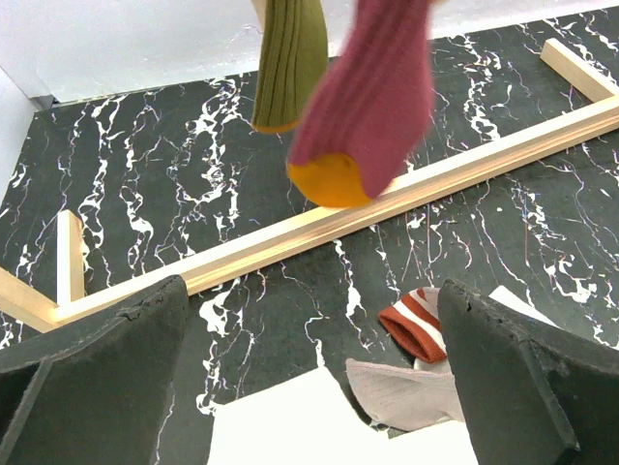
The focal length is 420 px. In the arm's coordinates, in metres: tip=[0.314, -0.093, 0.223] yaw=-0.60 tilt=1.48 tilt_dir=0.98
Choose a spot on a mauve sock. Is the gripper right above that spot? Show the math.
Mauve sock: pixel (367, 116)
Where the gripper would land: (341, 411)
Offset right in the picture ~ 0.028 m
Offset up in the picture ~ 0.122 m
Picture right, in the arm's axes = (cos(yaw), sin(yaw)) = (cos(-0.60), sin(-0.60)) = (0.825, -0.565)
Picture up, in the arm's axes = (-sin(yaw), cos(yaw)) = (0.565, 0.825)
Move = offset right * picture right + offset up * picture up = 0.028 * (0.825, -0.565) + 0.122 * (0.565, 0.825) = (0.092, 0.085) m
Target = tip + move = (0.314, -0.093) + (0.092, 0.085) = (0.406, -0.008) m
Length of the move = sqrt(0.092**2 + 0.085**2) = 0.125 m
Lined up (within 0.02 m)? 0.125 >= 0.02, so no
